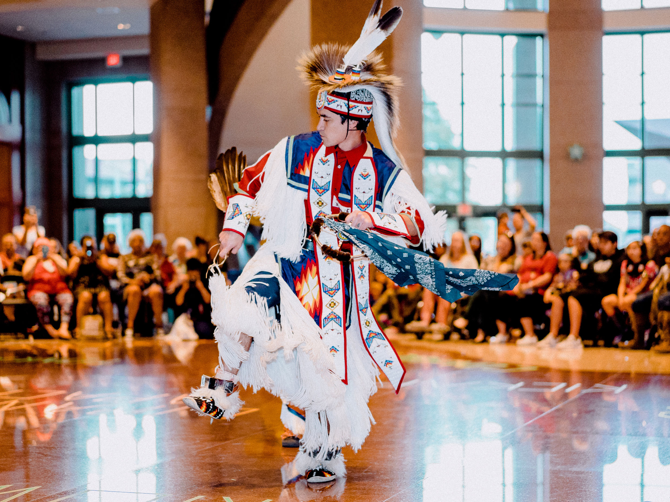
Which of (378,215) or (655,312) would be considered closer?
(378,215)

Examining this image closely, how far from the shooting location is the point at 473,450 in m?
3.81

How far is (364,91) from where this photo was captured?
3560mm

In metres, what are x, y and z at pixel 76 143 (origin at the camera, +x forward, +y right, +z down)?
(20.36, -6.60, -2.74)

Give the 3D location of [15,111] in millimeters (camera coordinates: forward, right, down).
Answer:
(19131, -7667, -3344)

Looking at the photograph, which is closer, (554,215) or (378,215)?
(378,215)

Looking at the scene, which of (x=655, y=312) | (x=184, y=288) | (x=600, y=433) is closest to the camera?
(x=600, y=433)

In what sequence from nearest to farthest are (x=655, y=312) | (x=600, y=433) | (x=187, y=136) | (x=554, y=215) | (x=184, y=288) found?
(x=600, y=433) < (x=655, y=312) < (x=184, y=288) < (x=187, y=136) < (x=554, y=215)

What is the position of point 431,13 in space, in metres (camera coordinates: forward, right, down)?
(18.85, 2.26, -5.60)

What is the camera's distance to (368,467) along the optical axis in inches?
140

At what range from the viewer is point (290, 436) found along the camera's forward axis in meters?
4.03

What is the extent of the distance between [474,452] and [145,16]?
14.9 metres

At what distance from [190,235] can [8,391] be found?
924cm

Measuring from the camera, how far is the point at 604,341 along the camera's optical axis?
351 inches

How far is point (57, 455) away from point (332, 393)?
1416 millimetres

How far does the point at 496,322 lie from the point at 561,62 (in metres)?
11.3

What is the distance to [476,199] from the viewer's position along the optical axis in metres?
19.8

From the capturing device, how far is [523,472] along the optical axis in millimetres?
3381

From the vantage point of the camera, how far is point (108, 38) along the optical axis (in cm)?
1912

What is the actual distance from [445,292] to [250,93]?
1402cm

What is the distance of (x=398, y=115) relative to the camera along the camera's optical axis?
370cm

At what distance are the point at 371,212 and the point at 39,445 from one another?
205cm
